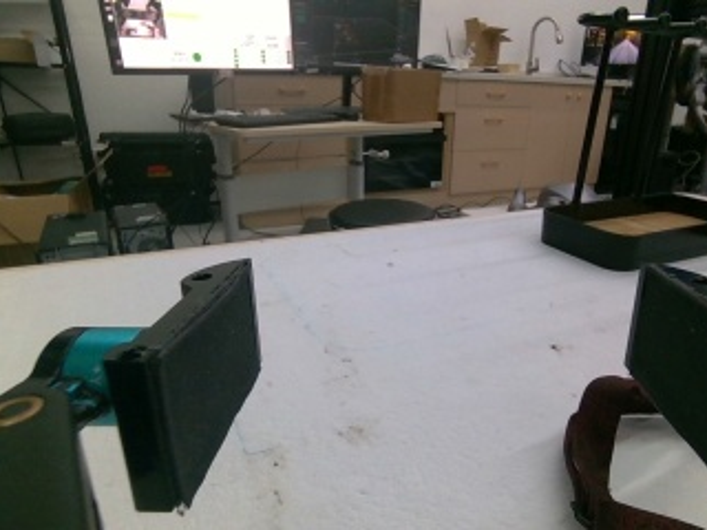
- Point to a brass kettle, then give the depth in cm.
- I can't see the brass kettle here.
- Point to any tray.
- (637, 241)
